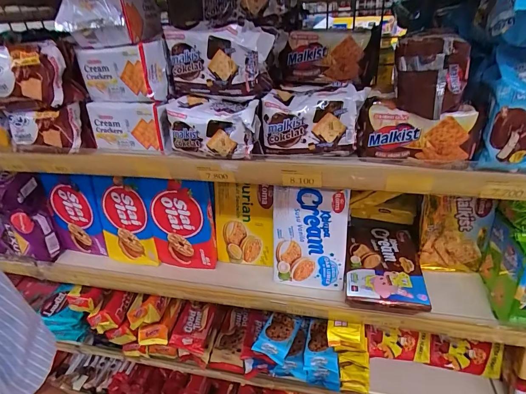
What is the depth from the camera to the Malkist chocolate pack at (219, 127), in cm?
45.4
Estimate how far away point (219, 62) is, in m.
0.424
